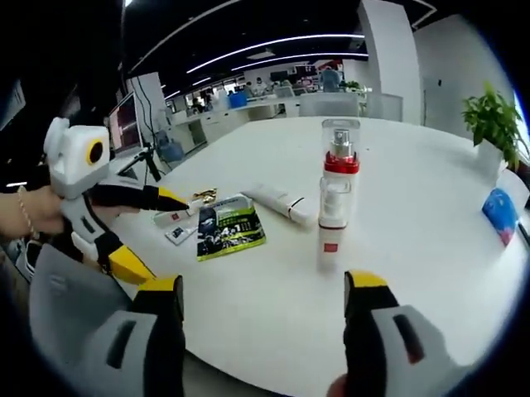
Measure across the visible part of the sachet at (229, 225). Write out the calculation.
Actual size ≈ 11.8 cm
Opposite edges: (197, 236), (258, 216)
Size in the image = √((258 - 197)² + (236 - 216)²) = 64 px
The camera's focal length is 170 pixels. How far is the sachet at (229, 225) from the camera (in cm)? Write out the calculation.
Distance = focal length × actual size / size in the image = 170 × 11.8 / 64 = 31.3 cm
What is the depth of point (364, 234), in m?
0.230
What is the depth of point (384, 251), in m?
0.195
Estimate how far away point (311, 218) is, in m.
0.262
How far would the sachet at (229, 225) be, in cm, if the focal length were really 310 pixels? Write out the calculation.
Distance = focal length × actual size / size in the image = 310 × 11.8 / 64 = 57.2 cm
